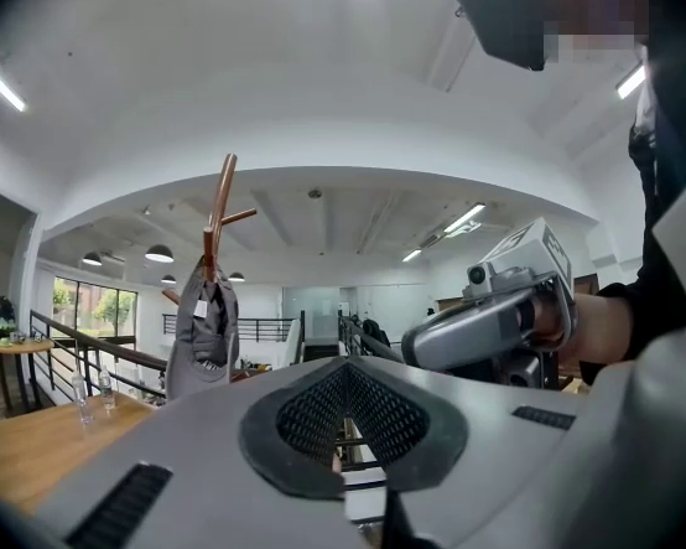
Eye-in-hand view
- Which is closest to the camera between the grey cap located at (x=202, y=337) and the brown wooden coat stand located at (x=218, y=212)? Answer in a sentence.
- Looking at the grey cap located at (x=202, y=337) and the brown wooden coat stand located at (x=218, y=212), what sits nearer the lens is the grey cap.
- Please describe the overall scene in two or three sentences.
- The photograph shows a bright indoor space with white walls, a high ceiling and dark railings, viewed from above a grey device with a black, textured opening. A grey item hangs from a wooden stand near the centre-left, and a person's arm is visible on the right beside a grey mechanical device. Large windows on the left reveal greenery outside.
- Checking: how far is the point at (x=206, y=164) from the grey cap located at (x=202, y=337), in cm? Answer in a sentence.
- Going straight from the point at (x=206, y=164) to the grey cap located at (x=202, y=337) covers 135.8 cm.
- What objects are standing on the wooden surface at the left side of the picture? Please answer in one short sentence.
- They are clear bottles.
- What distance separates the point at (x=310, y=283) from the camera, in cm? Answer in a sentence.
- The point at (x=310, y=283) sits 679.0 cm from the camera.
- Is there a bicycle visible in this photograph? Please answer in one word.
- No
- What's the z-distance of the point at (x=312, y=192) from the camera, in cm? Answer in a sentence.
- The point at (x=312, y=192) has a depth from the camera of 233.6 cm.
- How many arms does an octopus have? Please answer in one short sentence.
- An octopus has eight arms.
